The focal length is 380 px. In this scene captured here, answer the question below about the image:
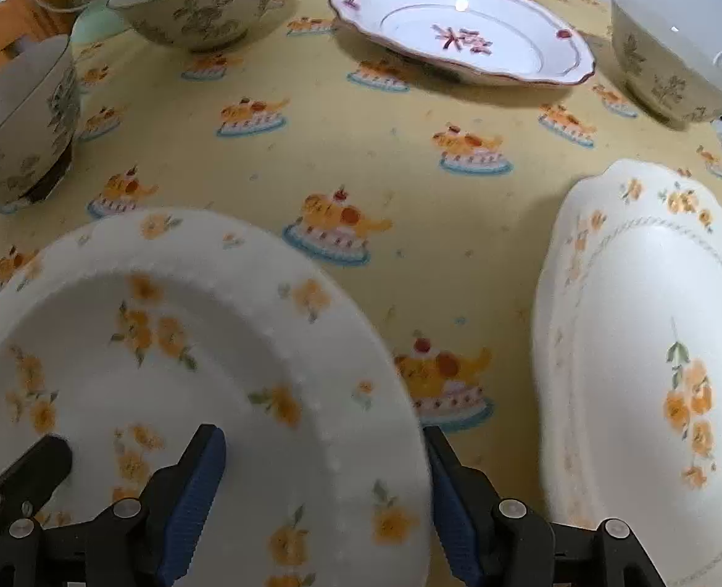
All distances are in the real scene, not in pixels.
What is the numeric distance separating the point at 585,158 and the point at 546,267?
0.127 m

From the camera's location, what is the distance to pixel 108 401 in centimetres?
12.2

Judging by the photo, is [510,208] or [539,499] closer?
[539,499]

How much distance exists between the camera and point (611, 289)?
0.137 meters

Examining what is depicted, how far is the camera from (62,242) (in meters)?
0.120

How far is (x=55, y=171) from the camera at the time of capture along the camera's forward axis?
168 millimetres

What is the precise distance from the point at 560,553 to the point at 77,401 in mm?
174

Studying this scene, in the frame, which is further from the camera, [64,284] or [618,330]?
[618,330]

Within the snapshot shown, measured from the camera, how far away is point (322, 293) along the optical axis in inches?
4.47

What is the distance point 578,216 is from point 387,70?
0.152 metres

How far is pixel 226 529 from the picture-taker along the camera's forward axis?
0.343 feet

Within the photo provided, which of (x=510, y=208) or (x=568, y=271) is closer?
(x=568, y=271)

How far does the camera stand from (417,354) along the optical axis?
136mm

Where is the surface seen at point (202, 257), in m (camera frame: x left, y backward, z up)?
(0.051, -0.117, 0.013)

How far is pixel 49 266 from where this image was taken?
11.6 cm

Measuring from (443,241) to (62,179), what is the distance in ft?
0.734

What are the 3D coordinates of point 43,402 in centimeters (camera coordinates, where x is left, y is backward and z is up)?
(13.4, -11.5, -4.3)

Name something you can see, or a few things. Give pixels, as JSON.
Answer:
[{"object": "scalloped plate", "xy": [661, 377]}]
